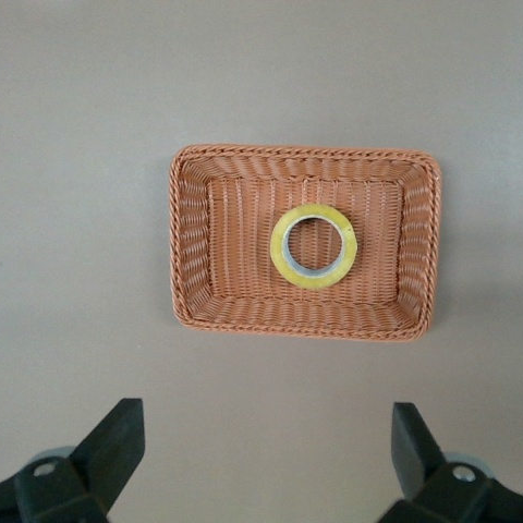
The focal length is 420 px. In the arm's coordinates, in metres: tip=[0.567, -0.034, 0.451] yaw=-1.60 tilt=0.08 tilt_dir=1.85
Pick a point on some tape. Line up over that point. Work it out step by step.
Tape: pixel (307, 278)
Spot straight below the gripper: (311, 278)
Offset right in the image ≈ -0.004 m
Offset up in the image ≈ 0.001 m
Image right, in the arm's axes = (cos(yaw), sin(yaw)) = (cos(-1.60), sin(-1.60)) = (-0.029, -1.000)
Image up, in the arm's axes = (-sin(yaw), cos(yaw)) = (1.000, -0.029)
Move = offset right × image right + offset up × image up = -0.004 × (-0.029, -1.000) + 0.001 × (1.000, -0.029) = (0.001, 0.004) m
Target = tip + move = (0.567, -0.034) + (0.001, 0.004) = (0.568, -0.030) m
Length of the move = √(0.001² + 0.004²) = 0.004 m
Lined up before the move (within 0.02 m)? 0.004 < 0.02, so yes
